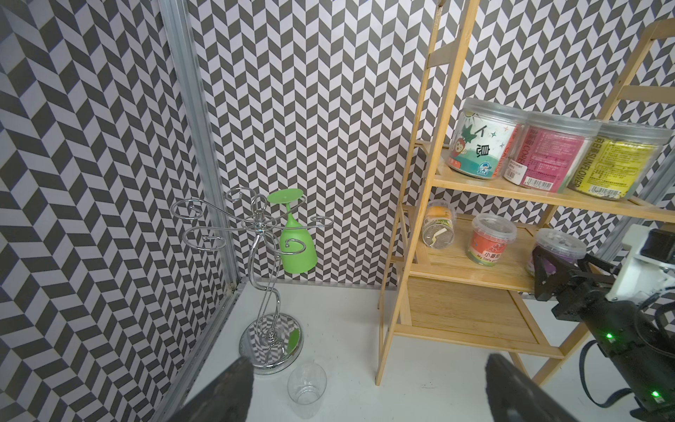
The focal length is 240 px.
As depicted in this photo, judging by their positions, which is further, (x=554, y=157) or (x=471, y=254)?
(x=471, y=254)

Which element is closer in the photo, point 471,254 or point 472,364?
point 471,254

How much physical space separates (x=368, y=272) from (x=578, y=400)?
22.62 inches

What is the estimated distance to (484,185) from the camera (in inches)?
11.66

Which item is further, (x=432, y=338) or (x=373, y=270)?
(x=373, y=270)

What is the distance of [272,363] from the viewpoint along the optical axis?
52.4 centimetres

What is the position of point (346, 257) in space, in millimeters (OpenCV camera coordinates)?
(-31, 93, 739)

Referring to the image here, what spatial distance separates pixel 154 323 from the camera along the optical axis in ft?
1.53

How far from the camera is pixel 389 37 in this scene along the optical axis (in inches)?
18.68

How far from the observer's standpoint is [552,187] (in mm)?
310

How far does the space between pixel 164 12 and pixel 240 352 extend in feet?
2.10

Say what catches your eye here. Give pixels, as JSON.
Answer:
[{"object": "green wine glass", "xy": [296, 248]}, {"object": "chrome glass stand", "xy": [263, 274]}, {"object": "clear tumbler", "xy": [307, 387]}]

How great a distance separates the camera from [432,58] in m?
0.35

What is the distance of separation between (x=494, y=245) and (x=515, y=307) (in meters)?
0.23

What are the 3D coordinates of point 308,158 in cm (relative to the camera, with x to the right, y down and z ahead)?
(-12.1, -16.0, 59.7)

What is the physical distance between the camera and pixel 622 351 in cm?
26.4

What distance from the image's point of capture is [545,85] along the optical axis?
52.5 cm

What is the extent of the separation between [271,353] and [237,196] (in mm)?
384
